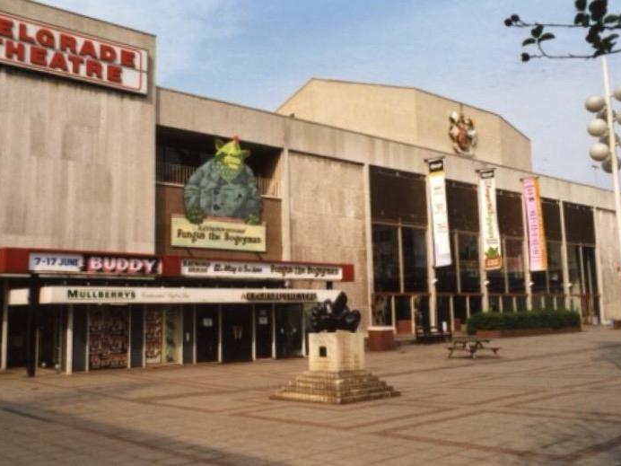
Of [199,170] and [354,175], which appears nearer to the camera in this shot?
[199,170]

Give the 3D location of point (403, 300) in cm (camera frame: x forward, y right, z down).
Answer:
(3978, 561, 407)

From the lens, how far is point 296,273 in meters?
29.5

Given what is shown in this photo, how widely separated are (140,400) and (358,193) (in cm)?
2478

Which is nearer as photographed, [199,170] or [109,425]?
[109,425]

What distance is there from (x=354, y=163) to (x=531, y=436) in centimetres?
2980

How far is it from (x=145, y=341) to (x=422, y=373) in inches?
405

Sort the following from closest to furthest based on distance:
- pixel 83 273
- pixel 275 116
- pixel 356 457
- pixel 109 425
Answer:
pixel 356 457 → pixel 109 425 → pixel 83 273 → pixel 275 116

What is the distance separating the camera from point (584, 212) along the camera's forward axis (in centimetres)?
5779

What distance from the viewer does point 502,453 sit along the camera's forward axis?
335 inches

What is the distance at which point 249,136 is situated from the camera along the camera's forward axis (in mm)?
33131

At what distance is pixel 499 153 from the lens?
5482 centimetres

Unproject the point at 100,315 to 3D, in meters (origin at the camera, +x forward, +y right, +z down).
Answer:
(22.99, -7.31, 2.87)

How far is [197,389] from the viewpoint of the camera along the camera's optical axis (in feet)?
56.9

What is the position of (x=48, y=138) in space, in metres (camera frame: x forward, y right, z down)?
(25.60, -10.14, -3.64)

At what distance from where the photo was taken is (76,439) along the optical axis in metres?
10.2

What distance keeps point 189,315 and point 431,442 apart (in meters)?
17.7

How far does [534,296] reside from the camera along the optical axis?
50117 millimetres

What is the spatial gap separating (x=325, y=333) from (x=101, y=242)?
14.7 metres

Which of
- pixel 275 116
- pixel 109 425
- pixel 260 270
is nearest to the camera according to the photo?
pixel 109 425

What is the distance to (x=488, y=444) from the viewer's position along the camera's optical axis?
9120 millimetres

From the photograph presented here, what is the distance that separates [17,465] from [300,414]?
5489 mm

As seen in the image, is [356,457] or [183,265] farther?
[183,265]
